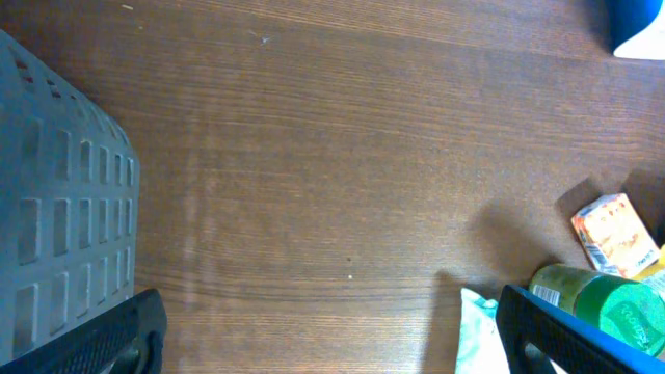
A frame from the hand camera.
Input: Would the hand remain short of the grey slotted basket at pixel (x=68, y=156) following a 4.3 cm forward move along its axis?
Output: yes
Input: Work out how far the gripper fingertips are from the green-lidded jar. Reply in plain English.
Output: The green-lidded jar sits 29.2 cm from the gripper's fingertips.
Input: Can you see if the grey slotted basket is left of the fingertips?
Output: yes
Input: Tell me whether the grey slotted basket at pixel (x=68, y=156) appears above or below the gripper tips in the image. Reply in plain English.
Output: In the image, the grey slotted basket at pixel (x=68, y=156) is above the gripper tips.
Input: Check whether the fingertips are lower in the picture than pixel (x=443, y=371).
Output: No.
